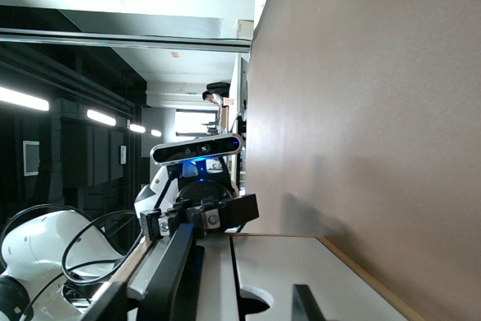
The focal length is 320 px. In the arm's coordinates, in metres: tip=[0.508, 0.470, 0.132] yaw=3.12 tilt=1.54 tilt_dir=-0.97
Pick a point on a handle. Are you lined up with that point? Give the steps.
Handle: at (172, 283)
Going straight down, the gripper lands at: (457, 295)
Gap right in the picture ~ 0.019 m (as if seen from straight overhead; perspective puts the point's pixel left of the landing spot)
Gap up in the picture ~ -0.005 m (as if seen from straight overhead; perspective puts the point's pixel above the landing spot)
Picture right, in the arm's axes = (cos(yaw), sin(yaw)) = (cos(3.12), sin(3.12)) = (-1.000, 0.022)
Picture up, in the arm's axes = (-sin(yaw), cos(yaw)) = (-0.022, -1.000)
Move = gap right * picture right + gap up * picture up = 0.019 * (-1.000, 0.022) + (-0.005) * (-0.022, -1.000) = (-0.019, 0.005) m
New position = tip + move = (0.508, 0.470) + (-0.019, 0.005) = (0.489, 0.475) m
Distance to move = sqrt((-0.019)**2 + 0.005**2) = 0.01965 m
Lined up (within 0.02 m)? 0.01965 < 0.02, so yes
